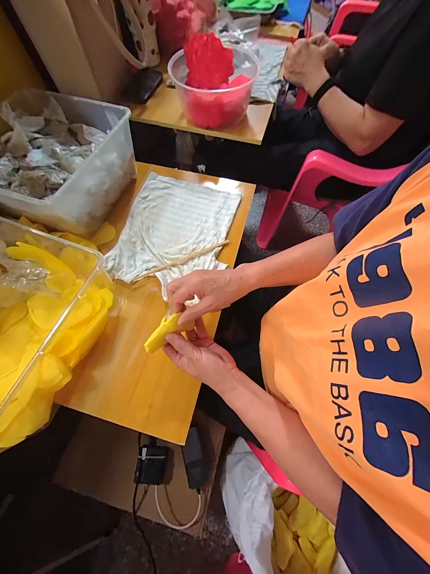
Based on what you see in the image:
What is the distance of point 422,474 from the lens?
14.2 cm

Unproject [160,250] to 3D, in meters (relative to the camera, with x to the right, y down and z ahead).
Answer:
(-0.124, -0.083, 0.481)

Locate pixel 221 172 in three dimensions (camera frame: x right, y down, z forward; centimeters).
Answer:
(2.6, -46.9, 87.0)

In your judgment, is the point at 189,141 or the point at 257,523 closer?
the point at 257,523

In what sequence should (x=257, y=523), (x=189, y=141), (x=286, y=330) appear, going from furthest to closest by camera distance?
(x=189, y=141) → (x=257, y=523) → (x=286, y=330)

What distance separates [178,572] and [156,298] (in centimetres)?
80.2

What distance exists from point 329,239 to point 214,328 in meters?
0.268

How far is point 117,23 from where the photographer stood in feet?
1.962

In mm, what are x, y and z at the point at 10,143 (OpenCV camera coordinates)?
(-450, -315, 466)

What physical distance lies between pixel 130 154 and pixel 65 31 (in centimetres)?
29.9

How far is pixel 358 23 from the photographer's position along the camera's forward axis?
3.579 ft

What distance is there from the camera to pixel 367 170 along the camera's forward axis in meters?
0.604

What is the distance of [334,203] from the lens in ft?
2.563

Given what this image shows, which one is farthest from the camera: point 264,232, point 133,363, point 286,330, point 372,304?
point 264,232

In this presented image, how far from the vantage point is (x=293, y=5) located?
105.0 centimetres

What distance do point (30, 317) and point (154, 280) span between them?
0.790ft

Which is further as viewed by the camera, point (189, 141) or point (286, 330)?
point (189, 141)

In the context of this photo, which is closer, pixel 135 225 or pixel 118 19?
pixel 135 225

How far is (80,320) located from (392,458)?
1.536ft

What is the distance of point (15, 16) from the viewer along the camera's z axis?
466mm

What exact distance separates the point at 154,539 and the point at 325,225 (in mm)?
1439

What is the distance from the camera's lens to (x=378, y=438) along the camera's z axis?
168mm

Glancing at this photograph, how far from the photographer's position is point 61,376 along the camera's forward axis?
1.112 feet
